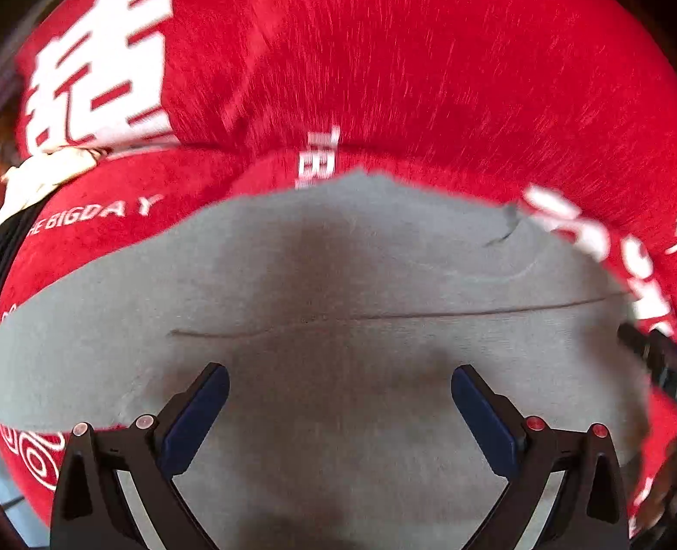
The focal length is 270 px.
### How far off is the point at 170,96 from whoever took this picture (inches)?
7.3 inches

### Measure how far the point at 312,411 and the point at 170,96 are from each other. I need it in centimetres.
30.4 centimetres

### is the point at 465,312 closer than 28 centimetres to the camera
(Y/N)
Y

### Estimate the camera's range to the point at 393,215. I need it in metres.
0.186 metres

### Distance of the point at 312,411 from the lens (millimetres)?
115 millimetres

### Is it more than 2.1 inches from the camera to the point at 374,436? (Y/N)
Y

